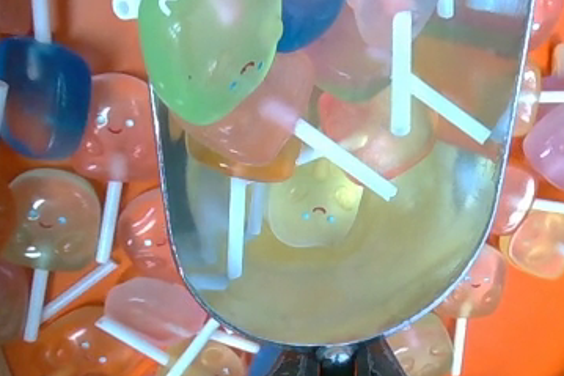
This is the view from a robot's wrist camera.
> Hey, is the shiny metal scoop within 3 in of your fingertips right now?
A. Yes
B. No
A
